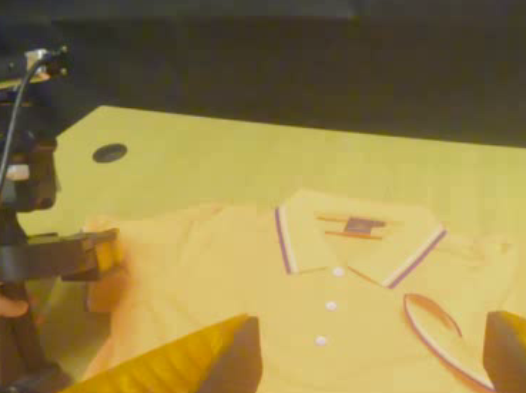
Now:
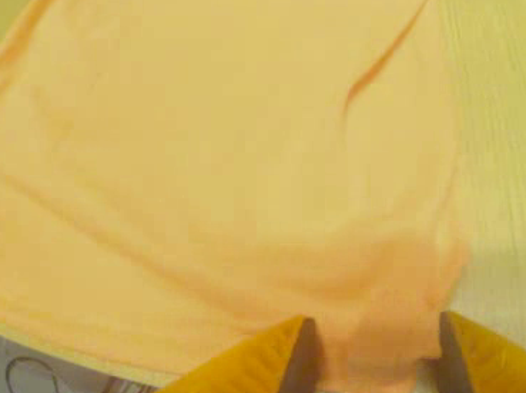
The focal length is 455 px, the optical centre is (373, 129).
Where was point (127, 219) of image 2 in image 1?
out of view
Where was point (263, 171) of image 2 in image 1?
out of view
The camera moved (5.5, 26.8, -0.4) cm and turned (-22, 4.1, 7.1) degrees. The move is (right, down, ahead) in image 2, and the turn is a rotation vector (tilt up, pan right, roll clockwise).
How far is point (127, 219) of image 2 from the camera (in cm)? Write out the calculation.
Same point in image 1: out of view, so can't triangulate
Depth ~ 16.5 cm
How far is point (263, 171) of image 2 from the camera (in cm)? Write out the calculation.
Same point in image 1: out of view, so can't triangulate
Depth ~ 18.3 cm
